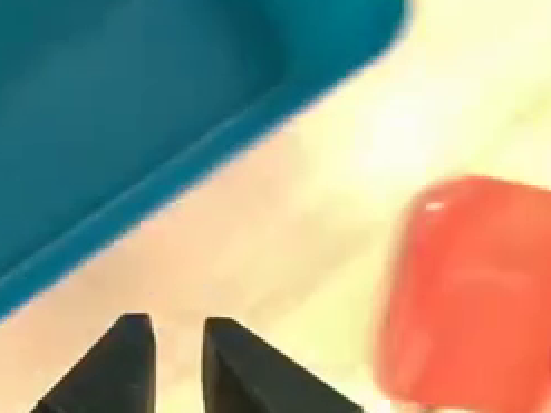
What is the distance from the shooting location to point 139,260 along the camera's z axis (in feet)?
0.838

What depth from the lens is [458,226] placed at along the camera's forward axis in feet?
0.914

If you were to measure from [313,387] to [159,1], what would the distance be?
0.210 metres

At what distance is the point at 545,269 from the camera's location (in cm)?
28.6

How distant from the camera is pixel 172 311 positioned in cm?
25.8

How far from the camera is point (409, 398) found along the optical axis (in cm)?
27.1

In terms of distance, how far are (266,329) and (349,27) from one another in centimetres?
10.7

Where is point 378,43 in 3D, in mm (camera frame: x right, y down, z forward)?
(27, -46, 220)

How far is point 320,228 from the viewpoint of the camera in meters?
0.276

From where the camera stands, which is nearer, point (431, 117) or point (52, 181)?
point (52, 181)

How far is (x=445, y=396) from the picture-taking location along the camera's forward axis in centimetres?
27.3

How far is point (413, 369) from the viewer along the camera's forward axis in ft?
0.890

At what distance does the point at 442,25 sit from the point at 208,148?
102mm

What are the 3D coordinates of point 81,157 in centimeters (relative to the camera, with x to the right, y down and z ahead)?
(-6.9, -1.8, 25.2)

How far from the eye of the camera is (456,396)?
0.899 feet

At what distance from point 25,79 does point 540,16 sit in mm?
197

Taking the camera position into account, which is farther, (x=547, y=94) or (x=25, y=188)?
(x=547, y=94)

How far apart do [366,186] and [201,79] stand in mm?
73

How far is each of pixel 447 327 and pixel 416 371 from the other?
0.019m

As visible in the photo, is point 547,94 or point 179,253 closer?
point 179,253

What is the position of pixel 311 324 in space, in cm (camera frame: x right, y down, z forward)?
(1.2, 4.3, 27.2)
